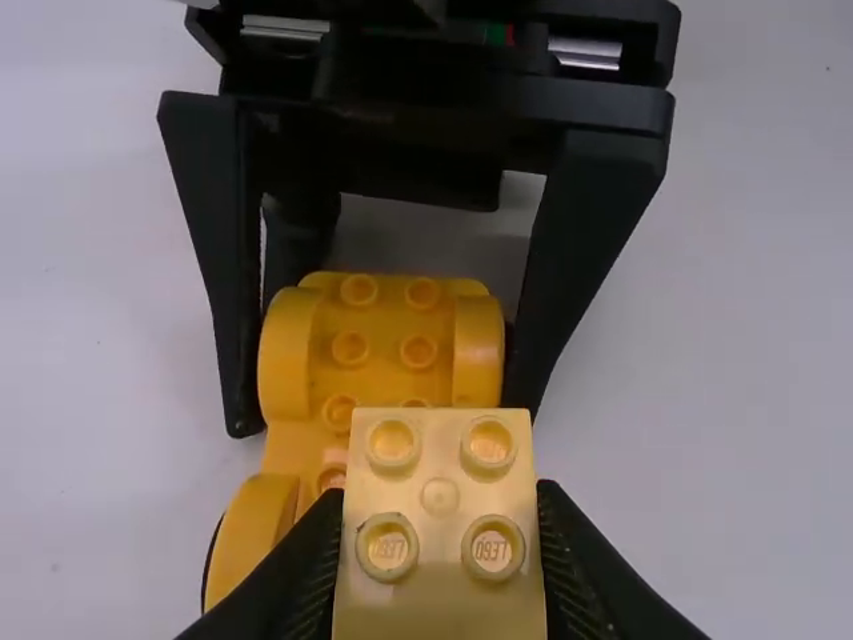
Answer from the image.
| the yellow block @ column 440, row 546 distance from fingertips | 0.5 inches |
